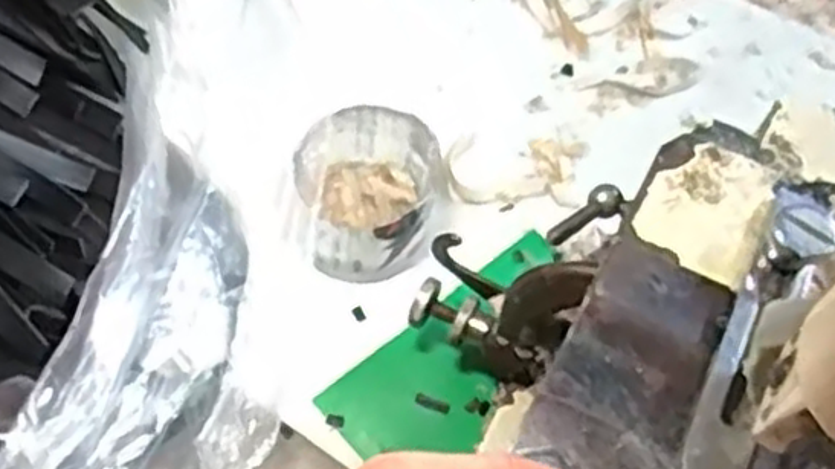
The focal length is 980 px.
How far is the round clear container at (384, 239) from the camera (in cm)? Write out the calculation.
Edge pixels: (370, 105), (370, 283)
Real size ≈ 8.6 cm
Size in the image = 283 − 105 = 178 px
Distance = focal length × real size / size in the image = 980 × 8.6 / 178 = 47.3 cm
